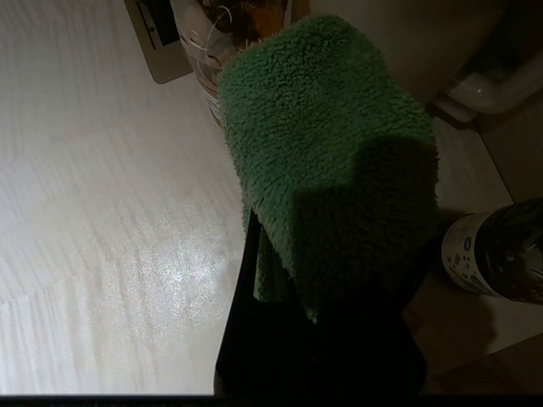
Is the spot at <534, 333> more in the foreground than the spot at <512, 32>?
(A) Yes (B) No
B
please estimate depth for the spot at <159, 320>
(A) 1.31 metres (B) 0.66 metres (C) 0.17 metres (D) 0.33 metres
D
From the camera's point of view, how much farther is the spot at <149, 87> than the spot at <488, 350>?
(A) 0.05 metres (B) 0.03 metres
A
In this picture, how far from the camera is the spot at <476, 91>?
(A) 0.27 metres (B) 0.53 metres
A
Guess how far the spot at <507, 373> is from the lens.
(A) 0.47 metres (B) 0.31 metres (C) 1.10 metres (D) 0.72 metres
B
